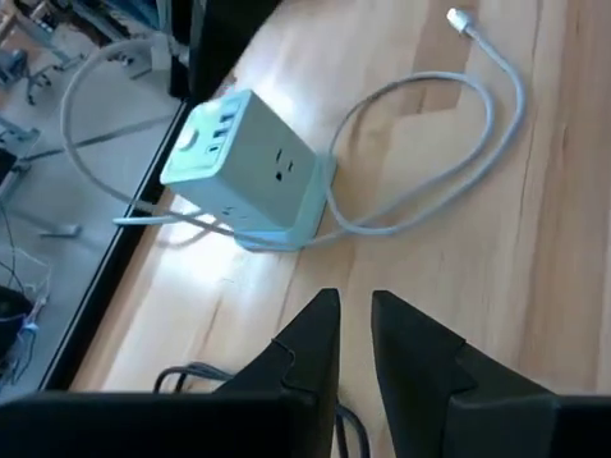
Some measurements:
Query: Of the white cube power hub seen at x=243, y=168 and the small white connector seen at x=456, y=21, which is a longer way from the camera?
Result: The small white connector sits farther back.
